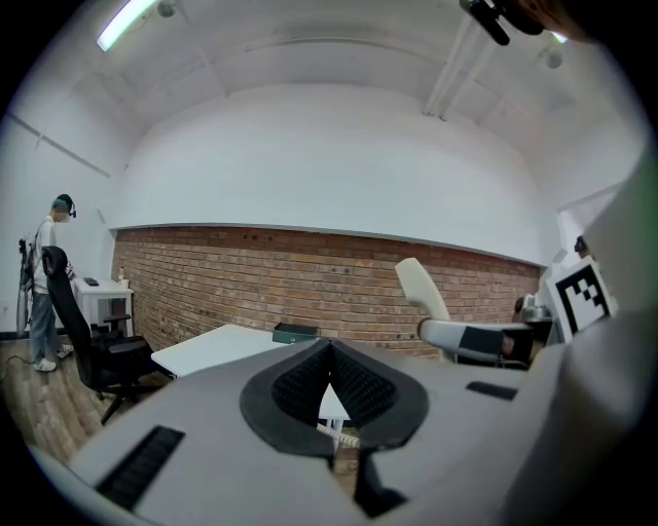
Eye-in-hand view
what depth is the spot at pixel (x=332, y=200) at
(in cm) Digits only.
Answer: 90.1
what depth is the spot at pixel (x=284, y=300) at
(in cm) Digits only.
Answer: 97.4
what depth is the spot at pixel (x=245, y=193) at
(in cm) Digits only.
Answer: 90.8
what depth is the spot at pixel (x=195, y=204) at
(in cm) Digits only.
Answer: 90.3
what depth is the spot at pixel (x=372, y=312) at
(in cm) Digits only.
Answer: 96.9
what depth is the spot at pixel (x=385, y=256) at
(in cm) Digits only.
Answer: 101.4
